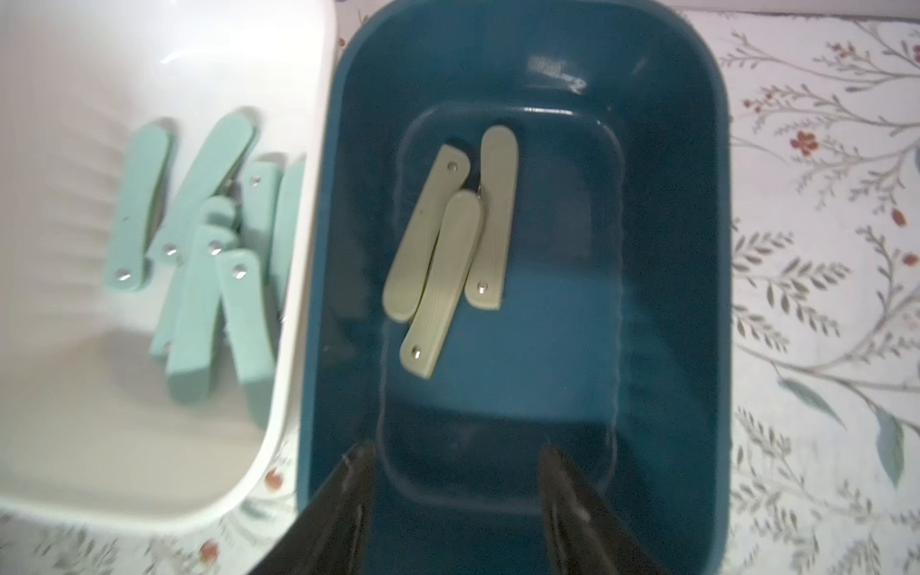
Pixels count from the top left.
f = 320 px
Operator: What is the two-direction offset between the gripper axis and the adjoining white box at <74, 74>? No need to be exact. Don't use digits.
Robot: Left two hundred eleven millimetres and up one hundred four millimetres.
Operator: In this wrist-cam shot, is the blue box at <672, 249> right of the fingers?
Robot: Yep.
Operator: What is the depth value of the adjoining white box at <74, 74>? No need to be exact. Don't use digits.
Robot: One hundred seventy-six millimetres.
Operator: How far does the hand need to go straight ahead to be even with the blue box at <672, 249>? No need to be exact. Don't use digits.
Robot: Eighty-one millimetres.
